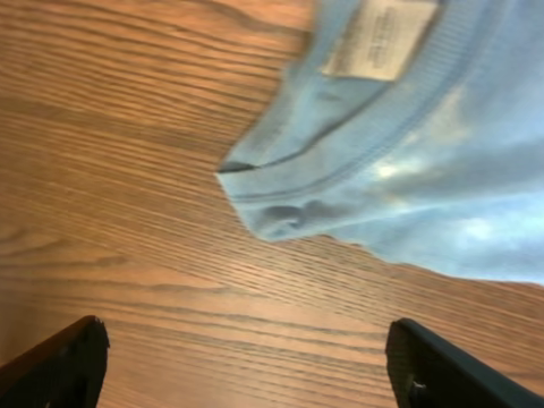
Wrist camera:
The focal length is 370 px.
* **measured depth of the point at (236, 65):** 18.6 cm
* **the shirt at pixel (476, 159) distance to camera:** 18.0 cm
